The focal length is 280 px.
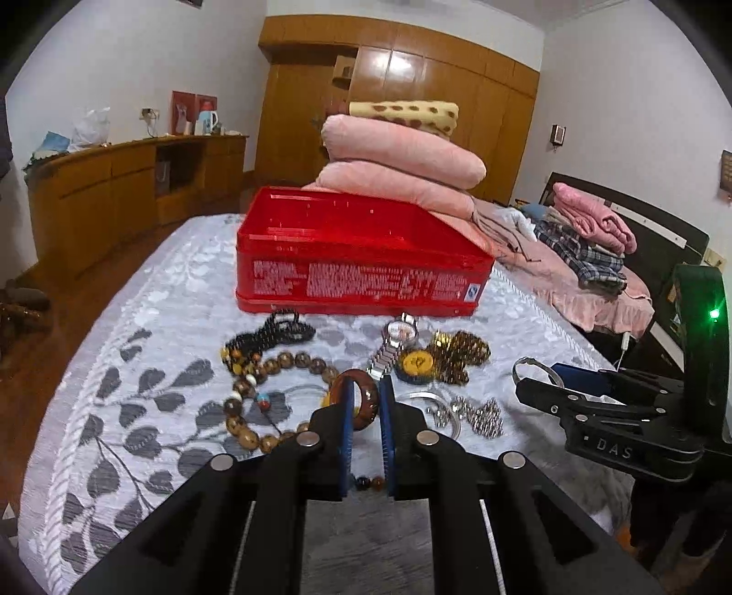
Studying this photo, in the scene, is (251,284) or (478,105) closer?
(251,284)

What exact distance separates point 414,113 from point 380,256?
98.7 cm

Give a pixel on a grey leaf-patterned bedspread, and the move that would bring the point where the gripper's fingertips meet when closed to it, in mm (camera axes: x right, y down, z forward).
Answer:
(151, 366), offset (-147, 3, 18)

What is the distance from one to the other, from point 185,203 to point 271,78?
276.1 cm

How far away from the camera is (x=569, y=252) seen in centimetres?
96.3

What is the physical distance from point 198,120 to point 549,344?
256.1 cm

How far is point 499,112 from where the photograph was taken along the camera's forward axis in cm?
253.4

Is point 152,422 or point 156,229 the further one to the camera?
point 156,229

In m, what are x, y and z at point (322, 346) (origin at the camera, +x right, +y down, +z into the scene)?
(-0.032, 0.026, 0.208)

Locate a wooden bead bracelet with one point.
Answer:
(270, 398)

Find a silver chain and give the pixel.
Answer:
(481, 412)

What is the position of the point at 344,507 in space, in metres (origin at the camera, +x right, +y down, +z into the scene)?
(-0.010, 0.094, 0.111)

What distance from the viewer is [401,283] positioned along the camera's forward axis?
244 mm

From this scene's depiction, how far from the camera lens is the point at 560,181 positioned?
205.2cm

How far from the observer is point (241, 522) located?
51mm

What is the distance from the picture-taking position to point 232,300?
0.233 m

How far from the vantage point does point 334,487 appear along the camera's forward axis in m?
0.061

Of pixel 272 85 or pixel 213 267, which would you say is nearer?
pixel 213 267

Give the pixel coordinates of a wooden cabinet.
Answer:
(115, 197)

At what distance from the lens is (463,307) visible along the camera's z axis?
281mm

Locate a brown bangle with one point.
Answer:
[367, 394]

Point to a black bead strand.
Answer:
(275, 332)

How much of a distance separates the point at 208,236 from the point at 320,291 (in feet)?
0.777
